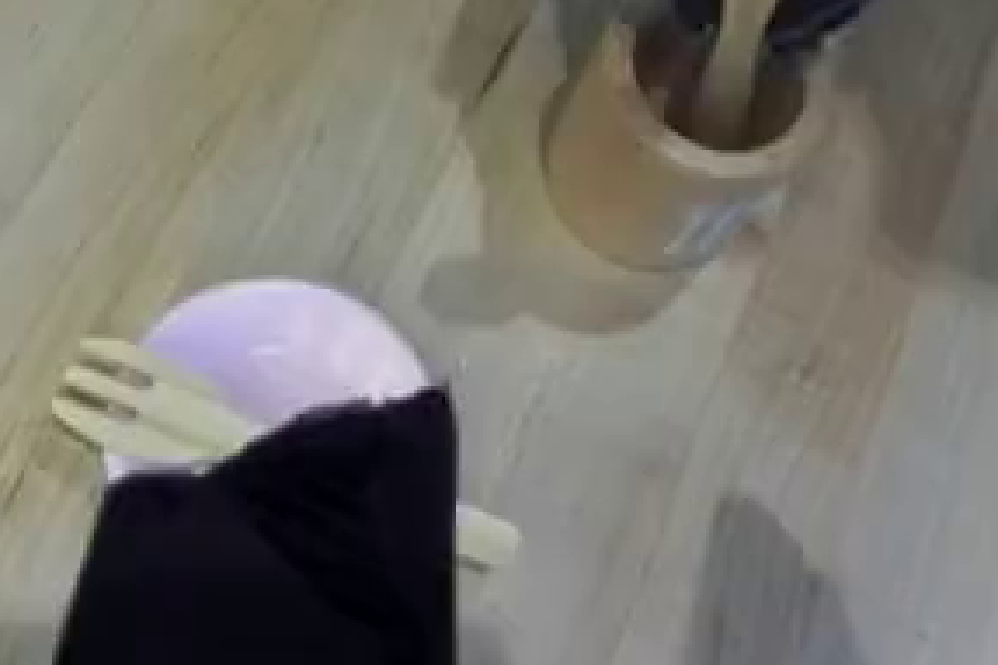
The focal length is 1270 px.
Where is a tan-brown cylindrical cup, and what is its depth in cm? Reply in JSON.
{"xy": [658, 196], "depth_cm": 31.3}
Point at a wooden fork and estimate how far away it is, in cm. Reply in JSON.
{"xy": [140, 405], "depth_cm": 29.1}
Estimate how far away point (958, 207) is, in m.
0.37
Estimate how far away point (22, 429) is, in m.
0.30
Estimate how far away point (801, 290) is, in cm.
35.5
